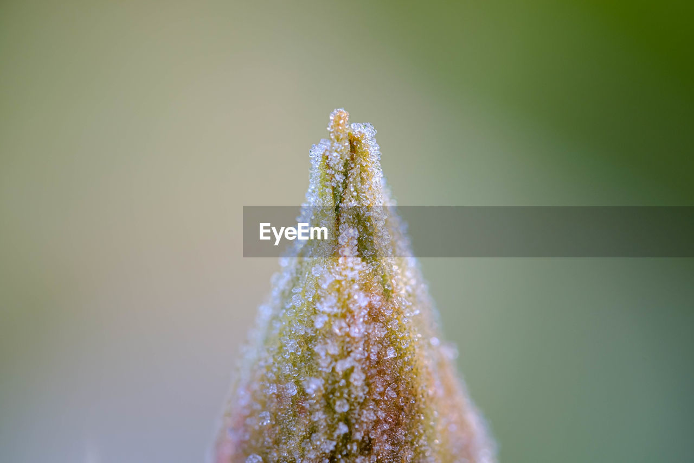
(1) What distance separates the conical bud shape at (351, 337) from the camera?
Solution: about 0.7 inches
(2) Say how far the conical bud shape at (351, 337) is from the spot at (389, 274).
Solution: about 0.1 inches
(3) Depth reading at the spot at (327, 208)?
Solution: about 0.8 inches
